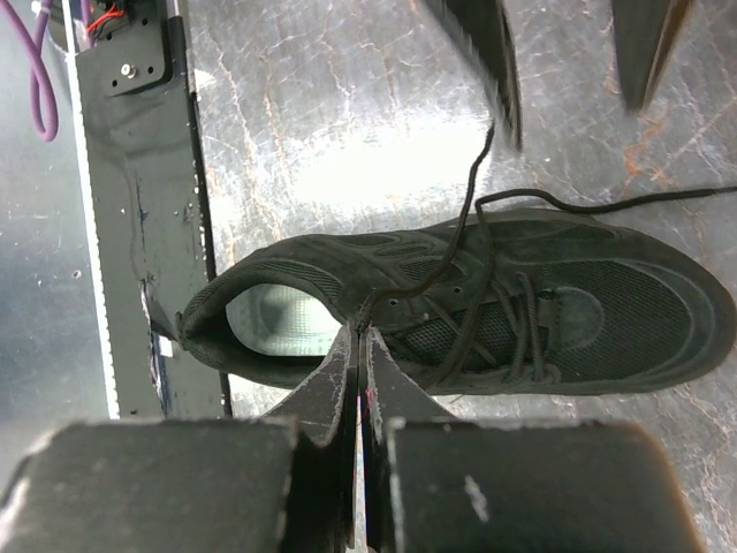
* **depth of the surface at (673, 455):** 10.0 inches.
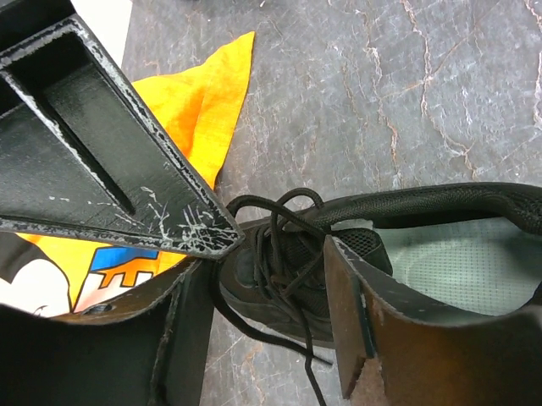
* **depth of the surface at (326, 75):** 12.8 inches.
